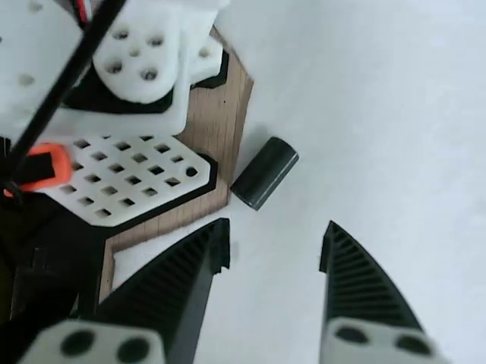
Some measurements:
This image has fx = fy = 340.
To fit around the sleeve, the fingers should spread 2 cm.
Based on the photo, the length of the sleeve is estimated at 3 cm.
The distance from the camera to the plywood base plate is 18 cm.
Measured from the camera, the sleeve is 16 cm away.
